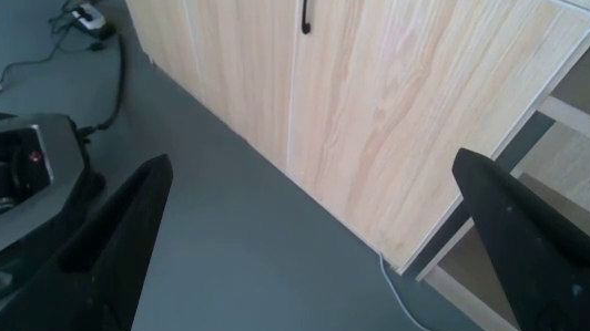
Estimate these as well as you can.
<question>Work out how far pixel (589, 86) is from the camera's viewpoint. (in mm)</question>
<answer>About 513 mm.</answer>
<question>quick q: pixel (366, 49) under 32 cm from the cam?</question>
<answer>No.</answer>
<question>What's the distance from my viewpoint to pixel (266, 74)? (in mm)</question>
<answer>About 879 mm.</answer>
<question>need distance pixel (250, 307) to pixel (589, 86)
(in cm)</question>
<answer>About 81.3 cm.</answer>
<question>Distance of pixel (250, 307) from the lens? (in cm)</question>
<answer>About 93.6 cm.</answer>
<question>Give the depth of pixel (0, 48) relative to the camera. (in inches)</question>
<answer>About 57.0 in.</answer>
